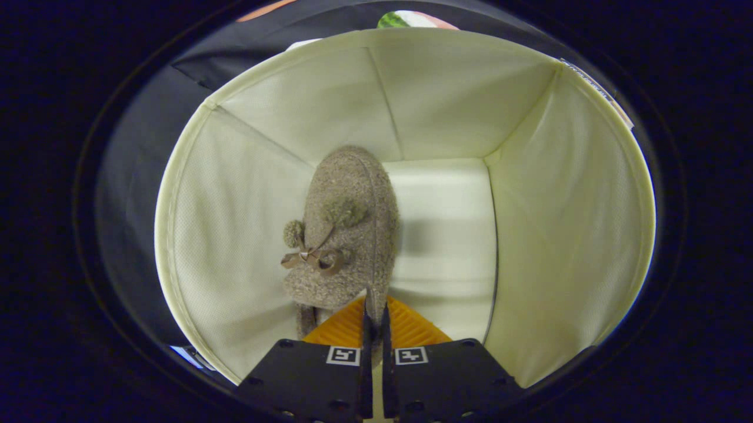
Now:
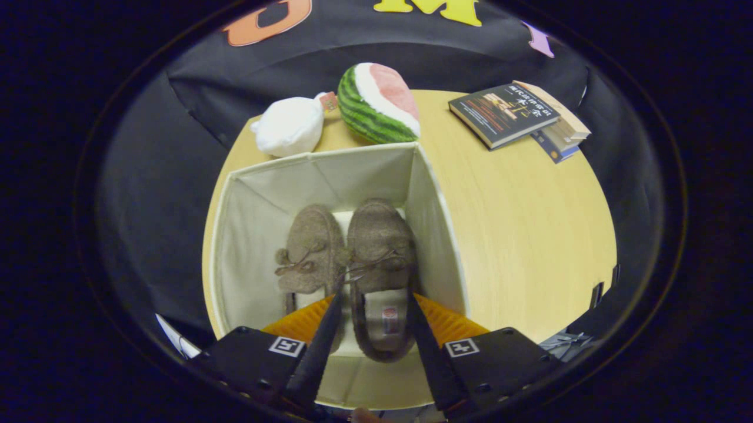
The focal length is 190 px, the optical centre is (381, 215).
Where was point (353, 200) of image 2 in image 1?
[421, 141]
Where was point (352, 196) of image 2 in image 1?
[421, 136]
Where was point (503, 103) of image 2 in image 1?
out of view
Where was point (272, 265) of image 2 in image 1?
[280, 251]
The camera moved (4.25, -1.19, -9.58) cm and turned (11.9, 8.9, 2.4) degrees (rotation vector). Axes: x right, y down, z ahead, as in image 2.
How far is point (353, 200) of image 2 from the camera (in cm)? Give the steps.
Same point in image 1: (421, 141)
Lens distortion: too large to triangulate
Depth ≈ 24.6 cm
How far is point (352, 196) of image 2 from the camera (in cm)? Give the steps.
Same point in image 1: (421, 136)
Lens distortion: too large to triangulate
Depth ≈ 23.5 cm
